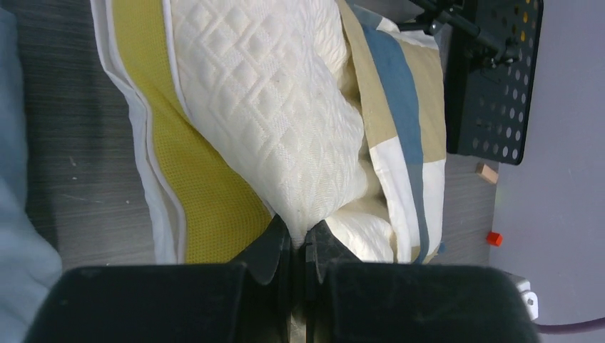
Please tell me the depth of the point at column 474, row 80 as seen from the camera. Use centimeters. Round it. 60 centimeters
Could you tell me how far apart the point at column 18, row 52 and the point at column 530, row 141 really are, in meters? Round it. 0.93 meters
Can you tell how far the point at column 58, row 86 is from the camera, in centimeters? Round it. 30 centimeters
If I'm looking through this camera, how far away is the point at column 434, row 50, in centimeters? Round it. 48 centimeters
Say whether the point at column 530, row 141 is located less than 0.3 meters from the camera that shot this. No
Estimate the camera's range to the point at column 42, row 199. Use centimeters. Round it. 31 centimeters
